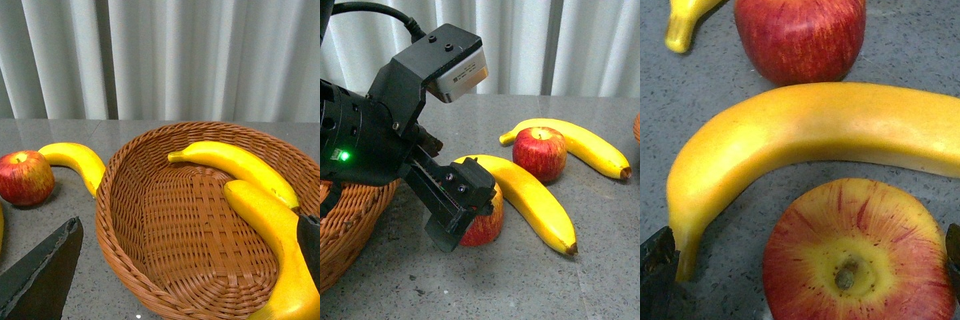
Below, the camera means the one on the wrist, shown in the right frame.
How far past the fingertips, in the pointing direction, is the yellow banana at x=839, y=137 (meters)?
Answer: 0.058 m.
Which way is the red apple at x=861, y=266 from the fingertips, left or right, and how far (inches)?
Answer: Right 0.8 in.
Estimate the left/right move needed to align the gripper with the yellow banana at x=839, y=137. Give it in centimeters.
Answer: Right 2.1 cm.
